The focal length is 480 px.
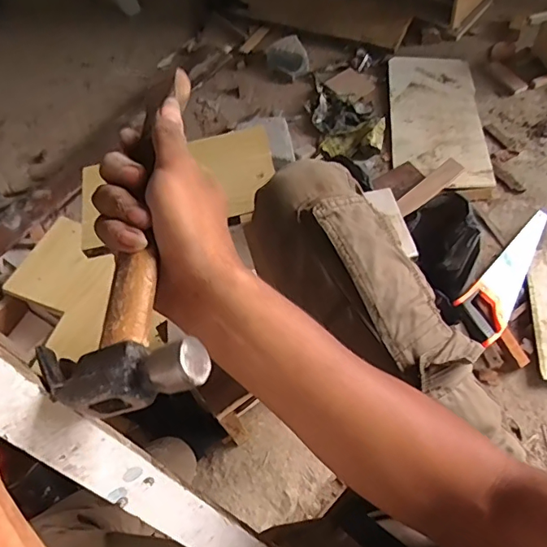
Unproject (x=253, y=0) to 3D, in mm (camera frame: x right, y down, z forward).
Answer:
(-68, -1015, 1864)

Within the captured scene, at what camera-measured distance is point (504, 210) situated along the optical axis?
1.224 m

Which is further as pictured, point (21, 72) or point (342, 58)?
point (21, 72)

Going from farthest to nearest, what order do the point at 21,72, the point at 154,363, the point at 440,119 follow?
the point at 21,72
the point at 440,119
the point at 154,363

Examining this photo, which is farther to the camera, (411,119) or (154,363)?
(411,119)

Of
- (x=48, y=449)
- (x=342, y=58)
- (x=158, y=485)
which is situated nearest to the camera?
(x=48, y=449)

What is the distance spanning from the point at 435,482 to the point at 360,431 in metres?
0.062

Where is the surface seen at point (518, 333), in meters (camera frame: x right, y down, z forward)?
(0.571, 0.140, 1.072)

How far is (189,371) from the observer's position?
220 millimetres

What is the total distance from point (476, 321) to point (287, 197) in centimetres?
73.7

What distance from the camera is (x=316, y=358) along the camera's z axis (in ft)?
0.956

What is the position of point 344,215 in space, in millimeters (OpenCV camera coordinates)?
(70, -56, 470)

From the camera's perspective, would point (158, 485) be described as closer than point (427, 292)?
Yes

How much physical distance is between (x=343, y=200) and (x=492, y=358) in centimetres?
73.6

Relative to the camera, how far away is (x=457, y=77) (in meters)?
1.531

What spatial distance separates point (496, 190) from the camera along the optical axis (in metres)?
1.276

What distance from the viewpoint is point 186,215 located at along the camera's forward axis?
278 millimetres

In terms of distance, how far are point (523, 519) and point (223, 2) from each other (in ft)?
6.606

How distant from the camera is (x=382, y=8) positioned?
1747mm

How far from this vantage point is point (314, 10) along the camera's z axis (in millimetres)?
1834

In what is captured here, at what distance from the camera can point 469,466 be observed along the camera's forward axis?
30.6 cm

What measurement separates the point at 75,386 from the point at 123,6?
6.730 ft

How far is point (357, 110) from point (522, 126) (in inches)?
19.53
